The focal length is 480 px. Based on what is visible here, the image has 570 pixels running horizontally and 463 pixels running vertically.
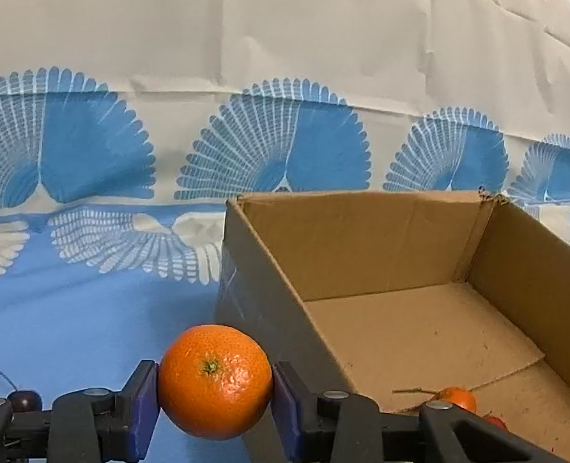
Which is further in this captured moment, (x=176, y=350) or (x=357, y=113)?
(x=357, y=113)

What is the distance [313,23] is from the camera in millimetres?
564

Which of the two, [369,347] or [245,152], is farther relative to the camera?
[245,152]

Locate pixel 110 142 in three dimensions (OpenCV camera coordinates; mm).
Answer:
(-190, -101, 496)

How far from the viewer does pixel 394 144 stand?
2.199 feet

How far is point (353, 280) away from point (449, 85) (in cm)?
42.2

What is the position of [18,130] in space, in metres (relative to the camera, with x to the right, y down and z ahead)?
(-0.282, -0.113, 0.445)

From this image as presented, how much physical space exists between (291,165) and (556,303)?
361mm

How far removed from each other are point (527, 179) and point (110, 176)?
735mm

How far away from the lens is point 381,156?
0.67 meters

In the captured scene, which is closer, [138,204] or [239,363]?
[239,363]

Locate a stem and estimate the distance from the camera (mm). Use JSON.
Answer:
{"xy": [416, 391], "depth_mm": 339}

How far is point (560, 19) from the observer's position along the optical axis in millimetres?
773

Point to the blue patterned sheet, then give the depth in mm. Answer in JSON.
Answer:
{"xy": [78, 316], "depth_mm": 371}

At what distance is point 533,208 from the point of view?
30.65 inches

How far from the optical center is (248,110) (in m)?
0.56

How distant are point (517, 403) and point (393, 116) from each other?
17.22 inches

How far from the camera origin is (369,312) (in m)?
0.42

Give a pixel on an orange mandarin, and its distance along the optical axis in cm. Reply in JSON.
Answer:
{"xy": [216, 382], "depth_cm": 13.0}

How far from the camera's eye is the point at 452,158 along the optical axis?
0.72 metres
